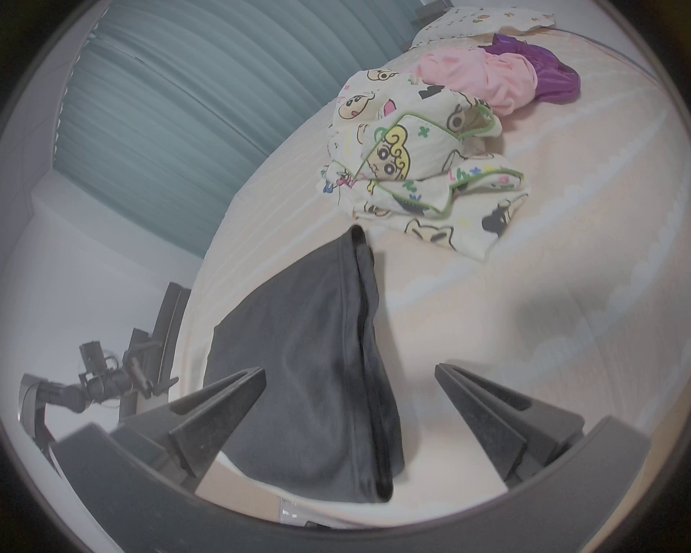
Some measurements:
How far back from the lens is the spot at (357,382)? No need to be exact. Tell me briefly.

It's about 110mm away.

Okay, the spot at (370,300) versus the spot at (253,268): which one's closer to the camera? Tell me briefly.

The nearer one is the spot at (370,300).

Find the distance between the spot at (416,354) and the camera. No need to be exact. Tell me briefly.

Roughly 110mm.

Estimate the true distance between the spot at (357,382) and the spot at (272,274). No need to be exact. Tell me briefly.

Just about 214mm.

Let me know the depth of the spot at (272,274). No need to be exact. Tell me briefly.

273mm or so.

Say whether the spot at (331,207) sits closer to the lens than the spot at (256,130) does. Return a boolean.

true

